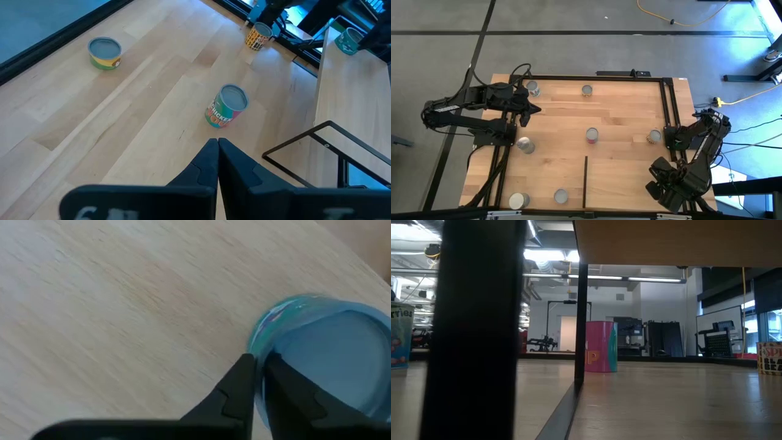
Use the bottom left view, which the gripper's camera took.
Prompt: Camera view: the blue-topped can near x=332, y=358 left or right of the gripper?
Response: right

